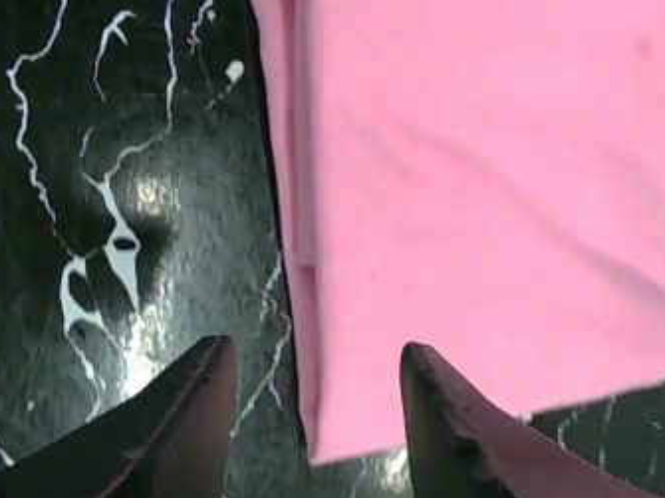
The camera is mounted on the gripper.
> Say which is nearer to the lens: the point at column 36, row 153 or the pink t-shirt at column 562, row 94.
the point at column 36, row 153
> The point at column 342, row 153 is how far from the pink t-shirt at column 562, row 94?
0.088 m
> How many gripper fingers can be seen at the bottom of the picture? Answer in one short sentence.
There are two gripper fingers.
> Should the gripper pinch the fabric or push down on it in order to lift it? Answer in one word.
Pinch
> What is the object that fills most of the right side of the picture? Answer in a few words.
A folded pink cloth
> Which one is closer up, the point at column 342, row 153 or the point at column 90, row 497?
the point at column 90, row 497
